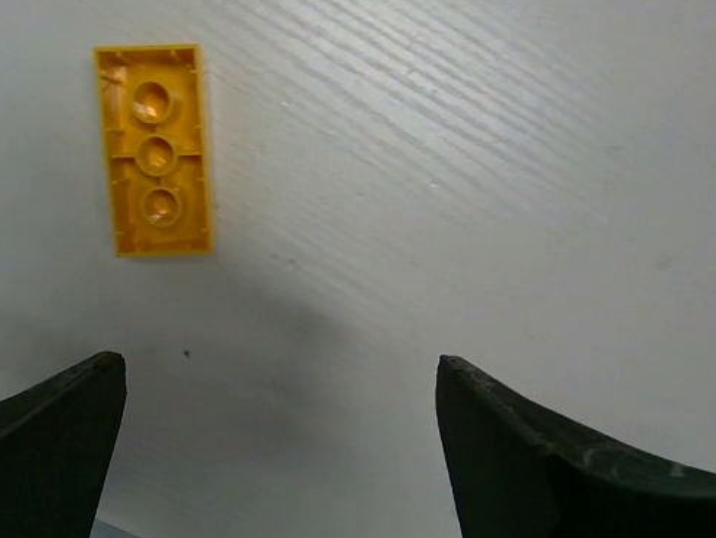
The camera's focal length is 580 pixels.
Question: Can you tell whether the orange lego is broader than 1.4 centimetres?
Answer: Yes

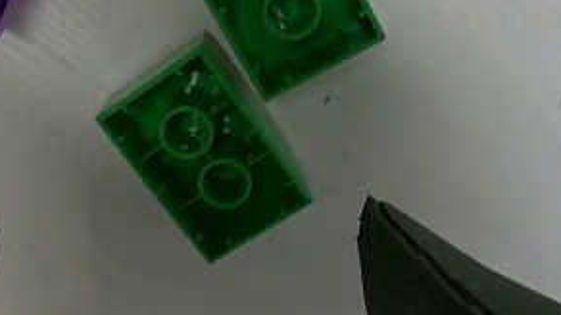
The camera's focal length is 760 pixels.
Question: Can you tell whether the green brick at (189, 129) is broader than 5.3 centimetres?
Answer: No

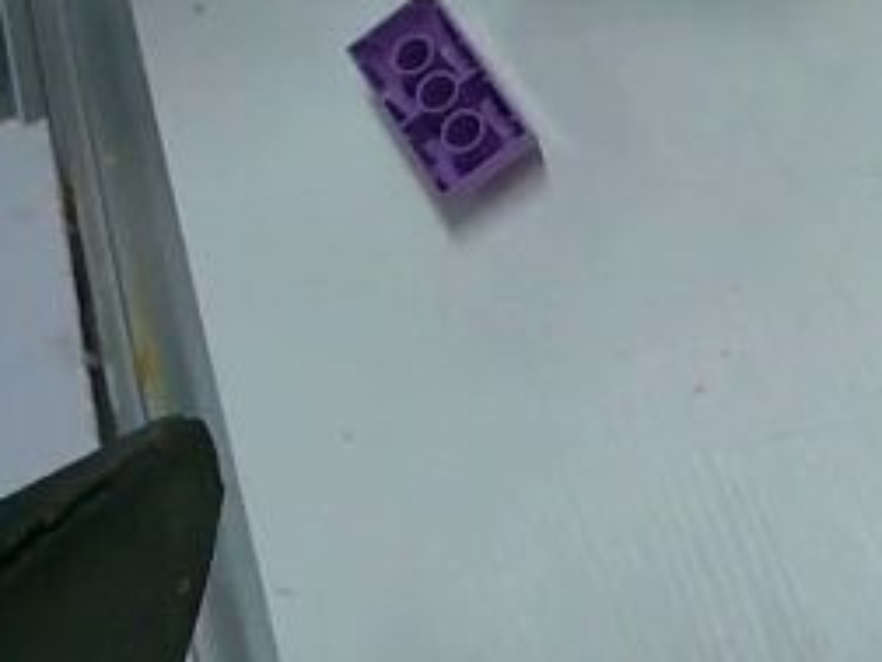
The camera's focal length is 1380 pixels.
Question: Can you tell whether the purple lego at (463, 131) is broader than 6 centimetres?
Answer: No

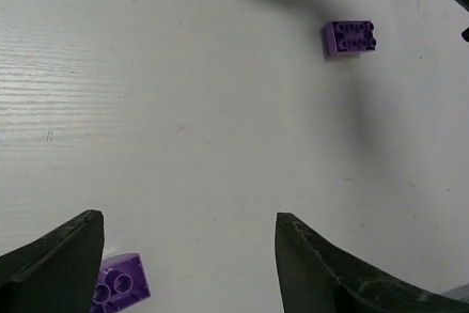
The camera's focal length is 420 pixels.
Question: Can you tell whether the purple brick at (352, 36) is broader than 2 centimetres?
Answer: Yes

